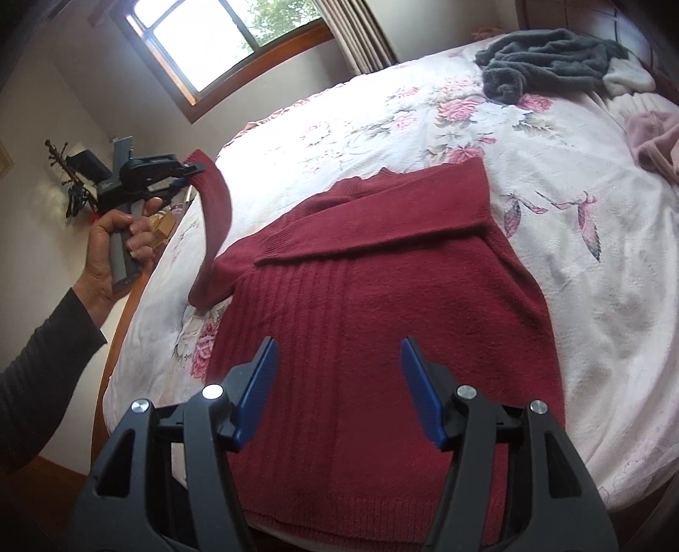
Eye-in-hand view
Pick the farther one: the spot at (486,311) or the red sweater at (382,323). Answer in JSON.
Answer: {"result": "red sweater at (382,323)"}
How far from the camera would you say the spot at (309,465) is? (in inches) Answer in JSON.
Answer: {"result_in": 8.9}
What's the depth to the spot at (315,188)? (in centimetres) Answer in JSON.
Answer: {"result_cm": 59.5}
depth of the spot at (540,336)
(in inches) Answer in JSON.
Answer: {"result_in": 7.7}
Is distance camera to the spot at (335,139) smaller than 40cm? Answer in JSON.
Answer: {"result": false}
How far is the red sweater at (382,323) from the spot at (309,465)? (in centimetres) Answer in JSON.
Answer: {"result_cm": 18.4}
